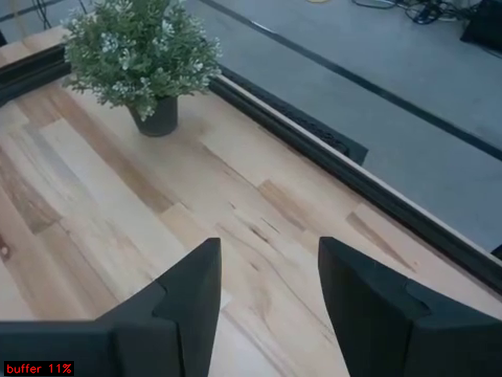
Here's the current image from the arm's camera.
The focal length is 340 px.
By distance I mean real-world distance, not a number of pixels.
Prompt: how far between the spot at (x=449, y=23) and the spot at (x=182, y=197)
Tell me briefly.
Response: Close to 2.80 m.

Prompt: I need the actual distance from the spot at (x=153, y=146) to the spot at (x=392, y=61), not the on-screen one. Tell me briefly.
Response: Somewhere around 2.10 m.

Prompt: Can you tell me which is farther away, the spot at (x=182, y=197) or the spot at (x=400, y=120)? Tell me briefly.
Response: The spot at (x=400, y=120), it's more distant.

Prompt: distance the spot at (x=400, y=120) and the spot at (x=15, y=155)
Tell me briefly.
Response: The distance is about 1.81 m.

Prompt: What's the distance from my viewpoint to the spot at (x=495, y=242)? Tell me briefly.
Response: It's about 1.41 m away.

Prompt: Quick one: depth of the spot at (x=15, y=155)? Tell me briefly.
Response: About 0.50 m from the camera.

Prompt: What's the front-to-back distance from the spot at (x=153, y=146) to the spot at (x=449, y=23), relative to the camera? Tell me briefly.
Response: 1.97 m, approximately.

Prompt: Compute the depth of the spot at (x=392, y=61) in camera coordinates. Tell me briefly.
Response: The camera is 2.19 m from the spot at (x=392, y=61).

